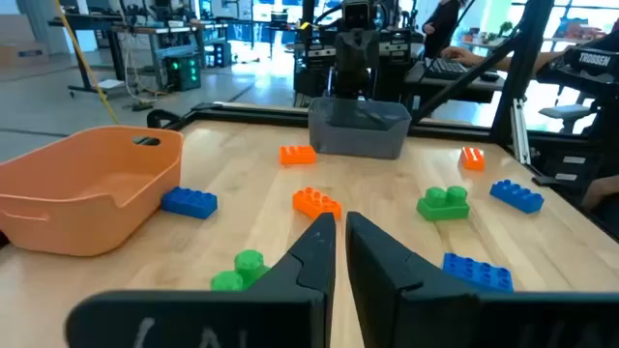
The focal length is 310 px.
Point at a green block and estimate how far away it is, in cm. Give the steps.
Location: (443, 206)
Endpoints: (417, 205), (466, 202)
Size in the image = sqrt((466 - 417)^2 + (205 - 202)^2) = 49 px
Actual size: about 6.5 cm
Distance from the camera = focal length * actual size / size in the image = 310 * 6.5 / 49 = 41.1 cm
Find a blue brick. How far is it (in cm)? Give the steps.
Location: (188, 202)
Endpoints: (163, 197), (216, 208)
Size in the image = sqrt((216 - 163)^2 + (208 - 197)^2) = 54 px
Actual size: about 7.0 cm
Distance from the camera = focal length * actual size / size in the image = 310 * 7.0 / 54 = 40.2 cm
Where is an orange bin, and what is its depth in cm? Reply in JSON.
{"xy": [84, 187], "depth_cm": 43.3}
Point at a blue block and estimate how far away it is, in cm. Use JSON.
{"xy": [488, 276], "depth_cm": 30.6}
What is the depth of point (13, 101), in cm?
355.7
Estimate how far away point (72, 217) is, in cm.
29.1
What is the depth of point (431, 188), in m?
0.43
